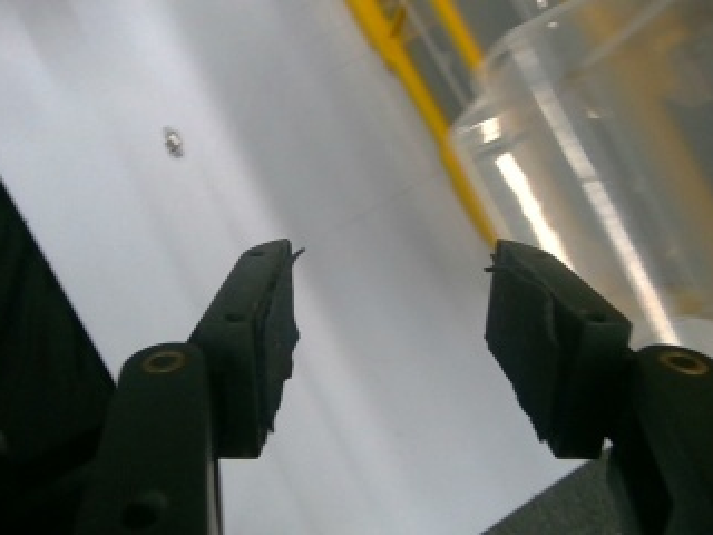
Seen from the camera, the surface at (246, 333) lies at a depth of 7.5cm.
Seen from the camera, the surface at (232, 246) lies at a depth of 39.5cm.
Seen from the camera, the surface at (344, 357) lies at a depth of 40.2cm.
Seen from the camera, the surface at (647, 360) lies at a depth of 7.2cm.
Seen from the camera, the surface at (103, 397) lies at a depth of 41.8cm.
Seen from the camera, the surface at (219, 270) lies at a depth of 39.2cm.
